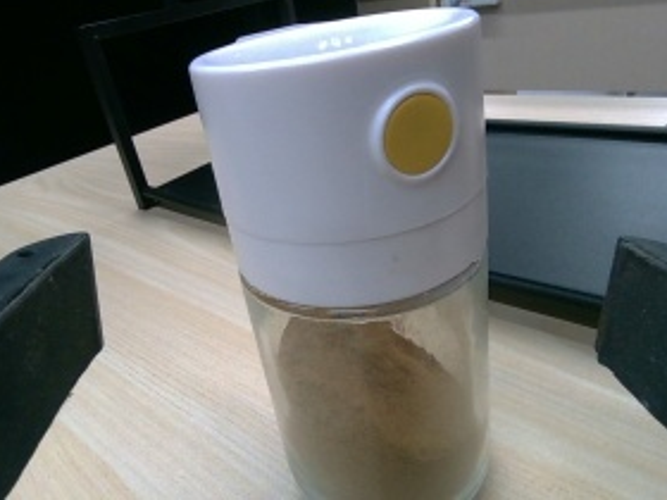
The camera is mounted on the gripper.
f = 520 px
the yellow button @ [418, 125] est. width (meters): 0.015
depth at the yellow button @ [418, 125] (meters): 0.098
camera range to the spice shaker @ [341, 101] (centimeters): 9.4
